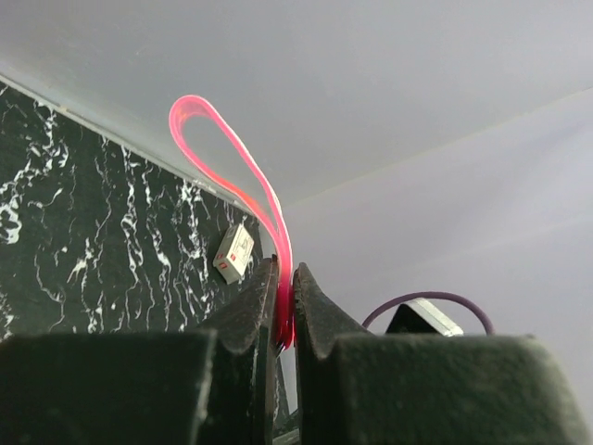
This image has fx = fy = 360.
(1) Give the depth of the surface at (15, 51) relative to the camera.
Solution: 42.8 cm.
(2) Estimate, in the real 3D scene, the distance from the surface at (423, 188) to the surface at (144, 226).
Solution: 57.3 cm.
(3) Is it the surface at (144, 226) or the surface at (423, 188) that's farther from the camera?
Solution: The surface at (423, 188).
